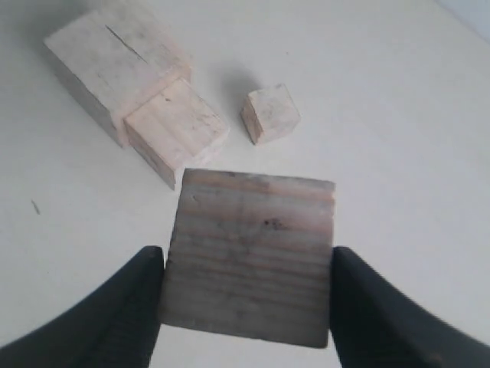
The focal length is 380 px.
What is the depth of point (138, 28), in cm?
29.9
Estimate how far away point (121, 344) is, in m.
0.08
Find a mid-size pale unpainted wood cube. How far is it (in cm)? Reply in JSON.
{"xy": [115, 57], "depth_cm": 28.8}
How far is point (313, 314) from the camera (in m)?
0.11
